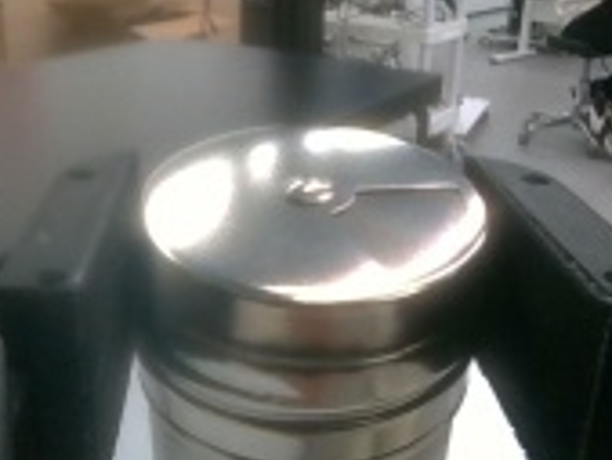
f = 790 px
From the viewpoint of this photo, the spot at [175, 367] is 7.7 cm away.
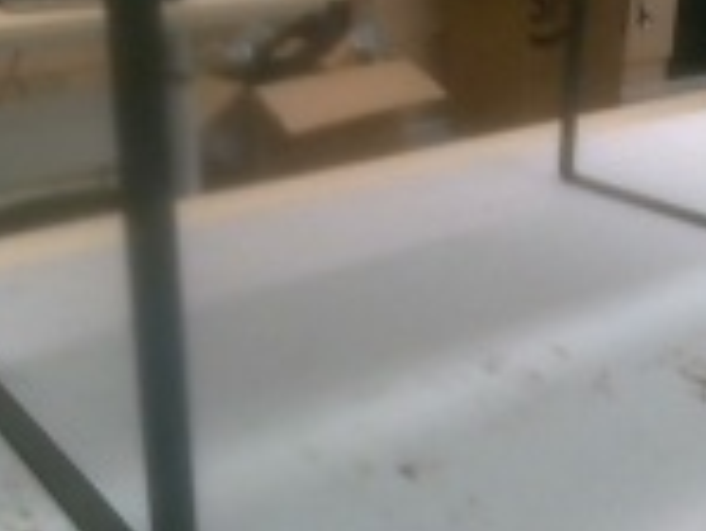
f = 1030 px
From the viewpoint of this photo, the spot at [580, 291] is 45.3 cm away.
